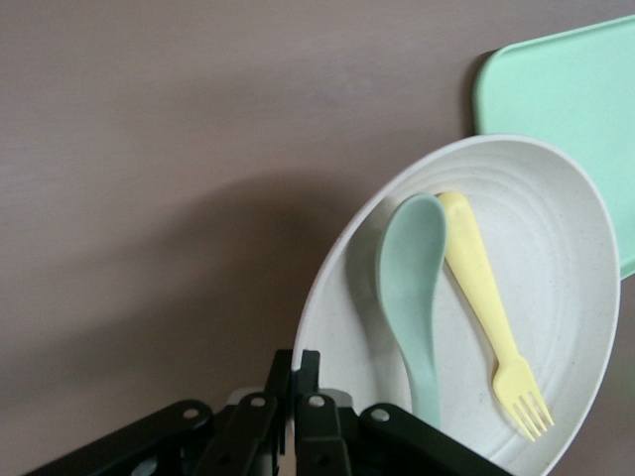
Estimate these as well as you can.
farther from camera: the spoon seen at (x=416, y=288) or the point seen at (x=556, y=239)? Reply in plain English. For the spoon seen at (x=416, y=288) versus the point seen at (x=556, y=239), the deeper object is the point seen at (x=556, y=239).
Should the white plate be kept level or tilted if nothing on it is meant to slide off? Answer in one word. Level
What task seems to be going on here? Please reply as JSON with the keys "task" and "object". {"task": "gripping or moving tableware by its rim", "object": "white plate"}
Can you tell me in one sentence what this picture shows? A black gripper is at the rim of a white plate holding a pale green spoon and a yellow fork, with a mint-green flat item partly in view beside it on a brownish surface.
